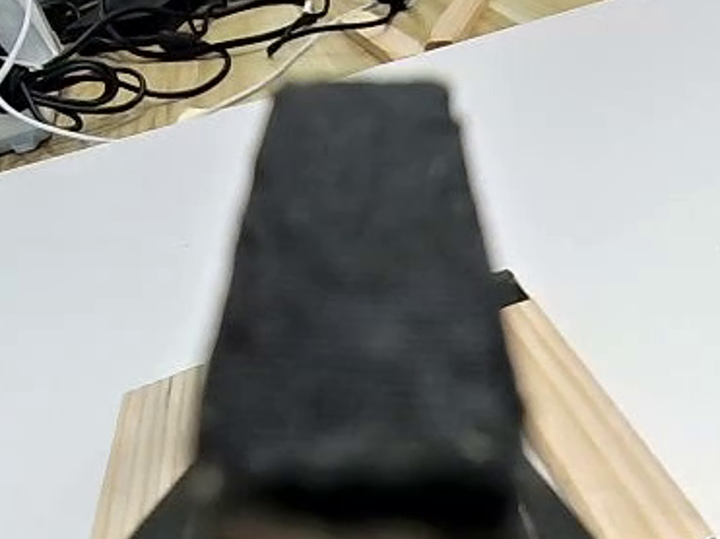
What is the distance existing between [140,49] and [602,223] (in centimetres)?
46.7

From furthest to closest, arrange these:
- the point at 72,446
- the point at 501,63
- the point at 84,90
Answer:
the point at 84,90 > the point at 501,63 > the point at 72,446

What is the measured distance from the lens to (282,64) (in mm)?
489

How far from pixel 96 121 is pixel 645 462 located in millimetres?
444

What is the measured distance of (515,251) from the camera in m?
0.24

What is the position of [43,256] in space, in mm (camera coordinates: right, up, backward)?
(-164, 6, -307)

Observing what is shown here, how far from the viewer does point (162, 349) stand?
0.771 feet

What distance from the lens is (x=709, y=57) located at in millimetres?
346

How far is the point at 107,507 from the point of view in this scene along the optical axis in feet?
0.54

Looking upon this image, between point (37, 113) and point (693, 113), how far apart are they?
0.40m

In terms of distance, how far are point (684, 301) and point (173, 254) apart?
0.22 metres

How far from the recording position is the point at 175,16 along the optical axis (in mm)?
601

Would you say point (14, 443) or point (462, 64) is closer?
point (14, 443)

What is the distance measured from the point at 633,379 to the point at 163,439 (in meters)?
0.15

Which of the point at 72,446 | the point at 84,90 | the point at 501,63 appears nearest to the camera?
the point at 72,446

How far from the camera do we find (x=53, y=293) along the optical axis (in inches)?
10.97

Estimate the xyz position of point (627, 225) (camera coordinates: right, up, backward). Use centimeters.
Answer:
(11.0, 1.7, -24.6)

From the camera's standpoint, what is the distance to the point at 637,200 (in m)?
0.26

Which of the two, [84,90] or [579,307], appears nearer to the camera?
[579,307]

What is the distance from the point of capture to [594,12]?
16.92 inches

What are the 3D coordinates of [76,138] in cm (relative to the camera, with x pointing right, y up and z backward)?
(-19.1, 8.7, -40.9)

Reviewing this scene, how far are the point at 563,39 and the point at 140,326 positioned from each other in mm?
323

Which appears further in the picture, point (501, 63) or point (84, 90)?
point (84, 90)
